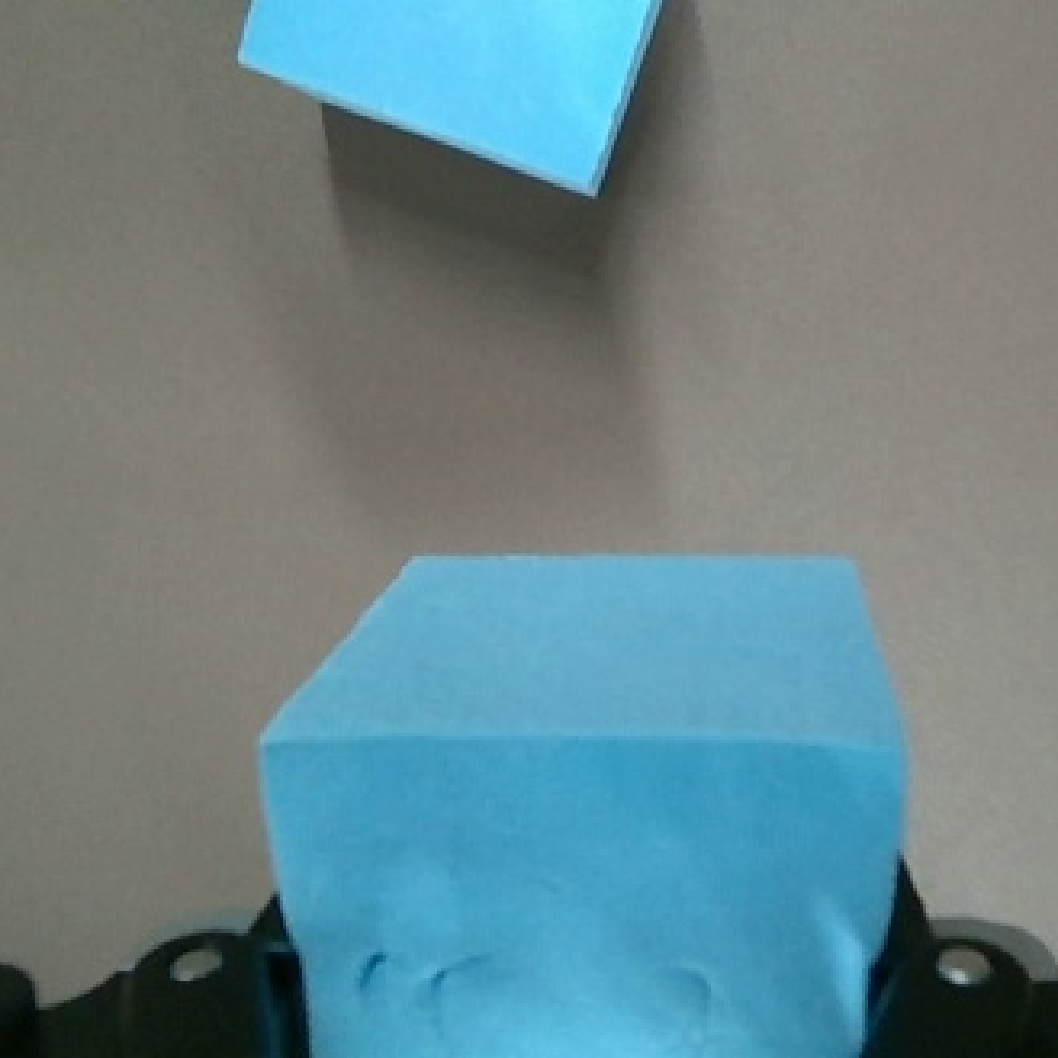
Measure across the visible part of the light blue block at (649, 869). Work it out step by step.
Physical size: about 5.8 cm
Edges: (278, 869), (892, 869)
Apparent size = 892 - 278 = 614 px
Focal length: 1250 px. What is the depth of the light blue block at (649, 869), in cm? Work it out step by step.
Depth = focal length * physical size / apparent size = 1250 * 5.8 / 614 = 11.8 cm
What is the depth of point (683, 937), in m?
0.117
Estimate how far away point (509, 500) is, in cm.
27.3
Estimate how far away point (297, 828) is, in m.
0.116
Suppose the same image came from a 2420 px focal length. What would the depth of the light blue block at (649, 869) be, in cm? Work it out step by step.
Depth = focal length * physical size / apparent size = 2420 * 5.8 / 614 = 22.9 cm
